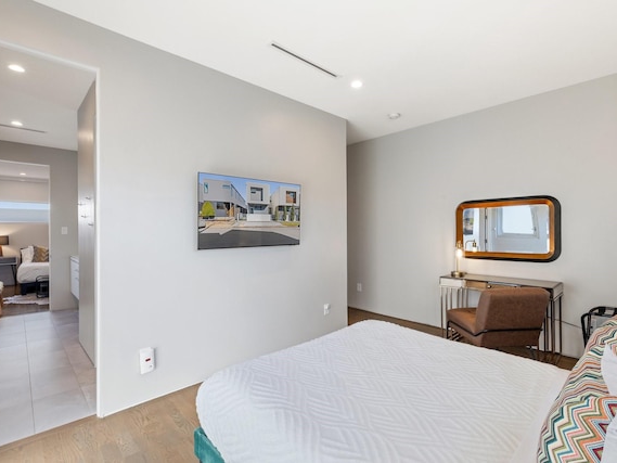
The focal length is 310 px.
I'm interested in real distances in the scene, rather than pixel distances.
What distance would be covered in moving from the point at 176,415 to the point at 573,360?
3557mm

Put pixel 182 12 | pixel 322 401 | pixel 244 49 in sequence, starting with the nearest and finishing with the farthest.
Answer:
pixel 322 401 → pixel 182 12 → pixel 244 49

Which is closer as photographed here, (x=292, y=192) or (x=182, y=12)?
(x=182, y=12)

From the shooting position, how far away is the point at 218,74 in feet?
8.99

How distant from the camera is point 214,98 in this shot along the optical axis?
2.72m

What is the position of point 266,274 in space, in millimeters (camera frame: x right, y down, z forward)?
(-413, 426, 3079)

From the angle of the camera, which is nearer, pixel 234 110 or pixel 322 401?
pixel 322 401

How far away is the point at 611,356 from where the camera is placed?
3.18ft

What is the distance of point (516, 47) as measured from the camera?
234 cm

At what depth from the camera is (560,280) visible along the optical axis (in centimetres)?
309

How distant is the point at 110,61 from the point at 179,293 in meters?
1.74

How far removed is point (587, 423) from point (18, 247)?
9.86 m

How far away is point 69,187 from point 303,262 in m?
4.08

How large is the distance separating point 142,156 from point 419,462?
2.42 m

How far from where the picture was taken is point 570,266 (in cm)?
302

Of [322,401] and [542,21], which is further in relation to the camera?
[542,21]

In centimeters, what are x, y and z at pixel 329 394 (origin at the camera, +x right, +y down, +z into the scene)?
(9, 68, 131)

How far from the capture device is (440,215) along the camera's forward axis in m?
3.93

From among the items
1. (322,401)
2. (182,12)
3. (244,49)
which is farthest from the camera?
(244,49)

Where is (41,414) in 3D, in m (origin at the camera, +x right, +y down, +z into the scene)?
(-1.82, 1.25, 2.17)

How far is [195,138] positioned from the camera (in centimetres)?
260

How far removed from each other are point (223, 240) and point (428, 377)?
1897 mm

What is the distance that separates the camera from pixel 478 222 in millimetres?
3607
